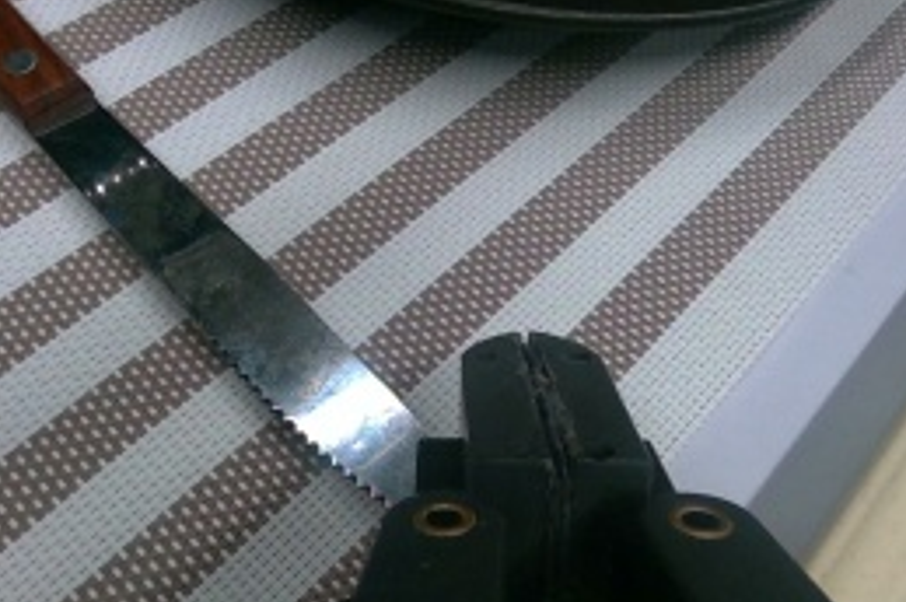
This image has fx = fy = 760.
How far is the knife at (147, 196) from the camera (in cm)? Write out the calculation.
Physical size ≈ 1.3 cm
Edges: (113, 230), (170, 174)
Size in the image = √((170 - 113)² + (230 - 174)²) = 80 px
Distance = focal length · physical size / size in the image = 760 · 1.3 / 80 = 12.3 cm
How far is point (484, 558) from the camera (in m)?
0.07
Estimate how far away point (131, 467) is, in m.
0.11
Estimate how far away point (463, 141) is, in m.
0.14
